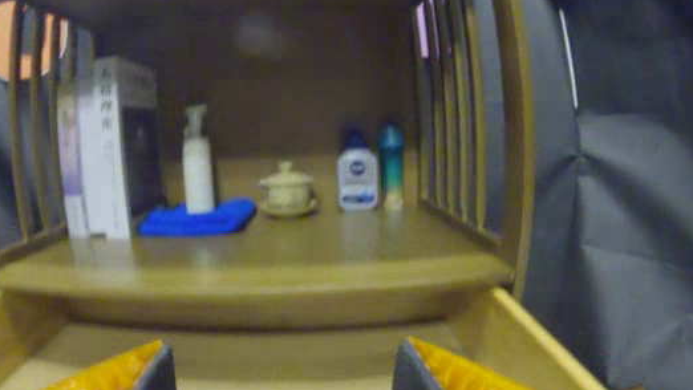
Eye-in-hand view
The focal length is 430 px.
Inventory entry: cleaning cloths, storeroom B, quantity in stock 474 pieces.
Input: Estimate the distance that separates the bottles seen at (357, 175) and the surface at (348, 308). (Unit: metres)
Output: 0.266 m.
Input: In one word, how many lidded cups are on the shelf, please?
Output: One
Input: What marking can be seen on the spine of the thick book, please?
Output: Dark printed characters
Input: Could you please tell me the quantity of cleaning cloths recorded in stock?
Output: 474 pieces
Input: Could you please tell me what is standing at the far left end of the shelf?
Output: It is a group of upright books.
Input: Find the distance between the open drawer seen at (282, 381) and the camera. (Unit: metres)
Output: 0.366 m.
